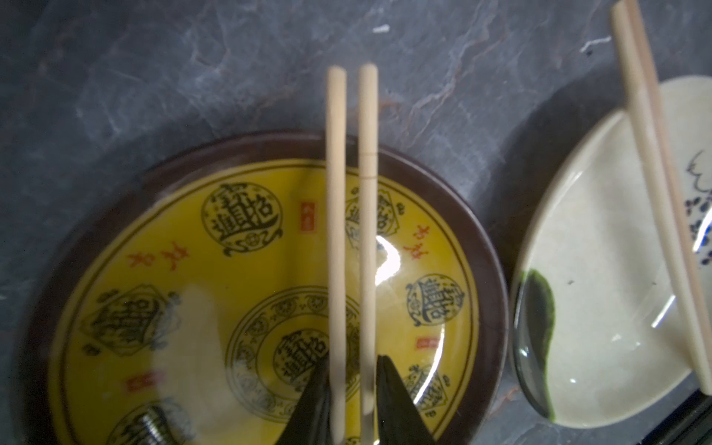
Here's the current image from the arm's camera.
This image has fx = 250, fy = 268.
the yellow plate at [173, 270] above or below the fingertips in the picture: above
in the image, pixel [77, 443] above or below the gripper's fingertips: below
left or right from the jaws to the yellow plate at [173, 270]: left
